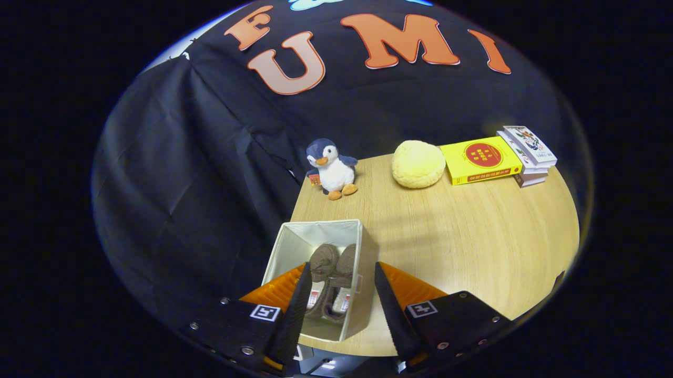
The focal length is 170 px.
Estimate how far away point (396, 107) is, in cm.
54.5
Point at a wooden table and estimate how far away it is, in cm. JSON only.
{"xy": [463, 236], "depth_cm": 33.6}
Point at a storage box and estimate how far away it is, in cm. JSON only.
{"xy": [294, 247], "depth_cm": 38.9}
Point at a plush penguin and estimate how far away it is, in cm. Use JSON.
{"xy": [332, 169], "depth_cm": 53.0}
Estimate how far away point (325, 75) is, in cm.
48.5
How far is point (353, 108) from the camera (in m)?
0.595
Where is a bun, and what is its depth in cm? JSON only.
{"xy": [418, 164], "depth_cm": 41.6}
